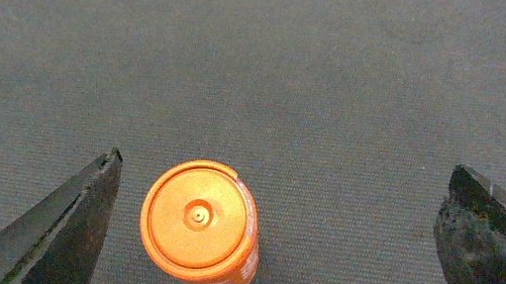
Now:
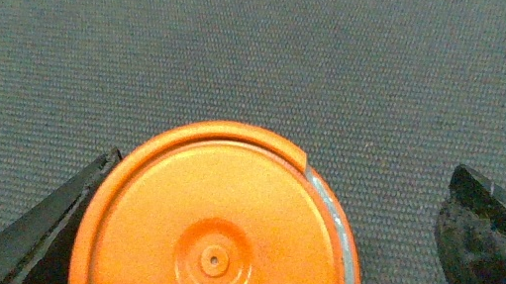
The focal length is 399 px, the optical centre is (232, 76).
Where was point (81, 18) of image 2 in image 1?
[114, 100]
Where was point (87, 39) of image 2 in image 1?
[119, 114]
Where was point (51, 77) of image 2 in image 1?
[96, 139]
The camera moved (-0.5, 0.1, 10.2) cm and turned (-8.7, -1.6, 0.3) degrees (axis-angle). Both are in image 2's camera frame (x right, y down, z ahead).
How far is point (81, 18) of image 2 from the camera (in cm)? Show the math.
Same point in image 1: (114, 100)
Lens distortion: small
With the camera's turn undone = (114, 100) rotated by (8.7, 1.6, -0.3) degrees = (126, 40)
Shift in x = 126 - 81 = 45 px
Pixels from centre = 126 - 232 = -106 px
Depth = (focal length * move right - pixels from centre * move ahead) / shift = (399 * (-0.5) - (-106) * 10.2) / 45 = (-199.5 - (-1081.2)) / 45 = 881.7 / 45 = 19.6 cm
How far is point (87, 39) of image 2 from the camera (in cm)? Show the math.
Same point in image 1: (119, 114)
Lens distortion: small
With the camera's turn undone = (119, 114) rotated by (8.7, 1.6, -0.3) degrees = (131, 54)
Shift in x = 131 - 87 = 44 px
Pixels from centre = 131 - 232 = -101 px
Depth = (focal length * move right - pixels from centre * move ahead) / shift = (399 * (-0.5) - (-101) * 10.2) / 44 = (-199.5 - (-1030.2)) / 44 = 830.7 / 44 = 18.9 cm
